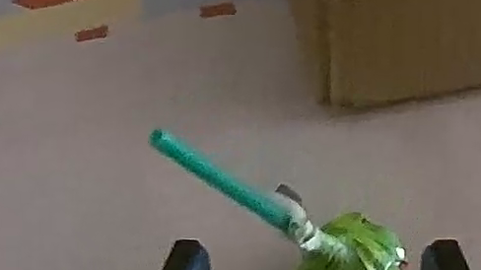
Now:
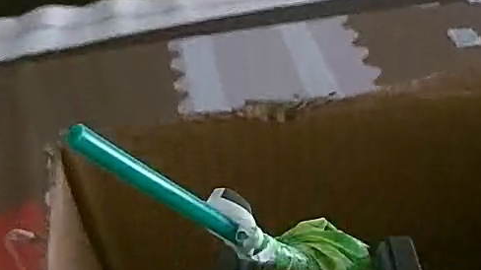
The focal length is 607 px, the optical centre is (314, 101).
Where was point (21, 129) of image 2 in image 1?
out of view
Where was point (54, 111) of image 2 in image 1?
out of view
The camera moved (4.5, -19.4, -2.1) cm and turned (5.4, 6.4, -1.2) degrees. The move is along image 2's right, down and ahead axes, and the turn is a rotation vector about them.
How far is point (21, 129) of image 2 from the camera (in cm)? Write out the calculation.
In image 1: out of view, so can't triangulate
Depth ~ 42.1 cm
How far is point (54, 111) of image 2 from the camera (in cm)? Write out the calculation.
In image 1: out of view, so can't triangulate
Depth ~ 43.7 cm
